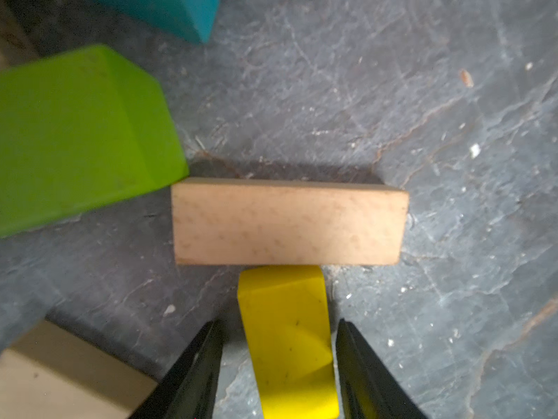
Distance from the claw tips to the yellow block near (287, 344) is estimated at 1.8 cm.
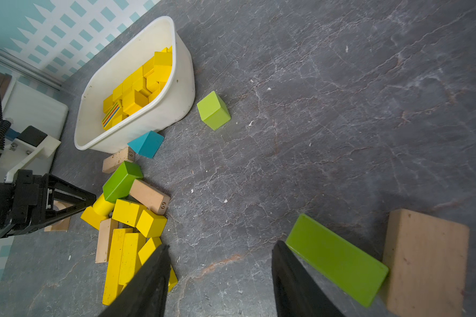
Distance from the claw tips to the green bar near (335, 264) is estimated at 9.2 cm.
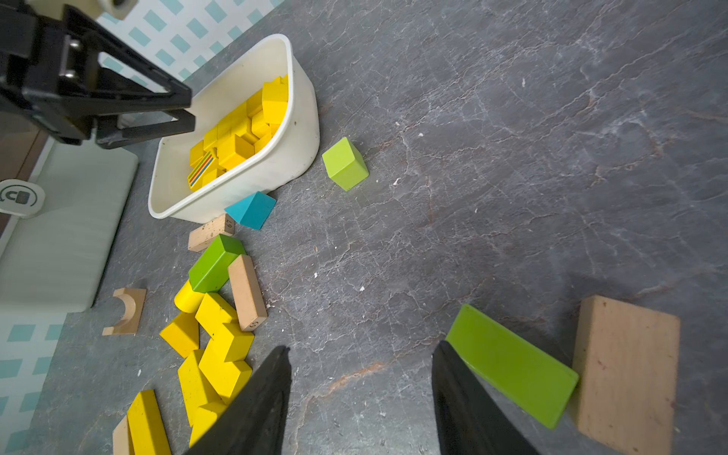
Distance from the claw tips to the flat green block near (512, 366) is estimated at 9.4 cm.
